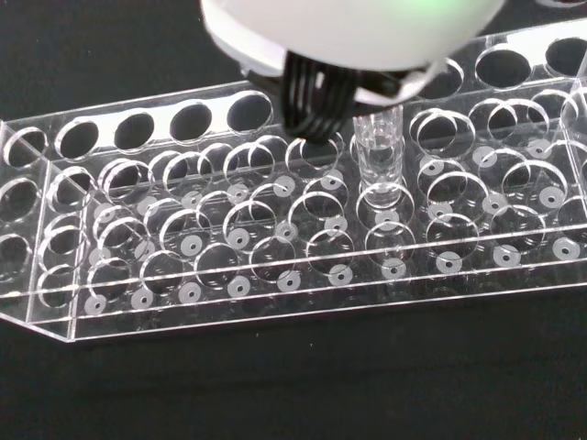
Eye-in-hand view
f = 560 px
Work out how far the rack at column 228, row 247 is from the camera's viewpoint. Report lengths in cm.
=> 26.5 cm
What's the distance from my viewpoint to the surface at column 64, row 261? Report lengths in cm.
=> 26.8 cm
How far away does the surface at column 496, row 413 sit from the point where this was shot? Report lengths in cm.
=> 22.4 cm
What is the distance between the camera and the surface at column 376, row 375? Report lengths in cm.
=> 23.8 cm
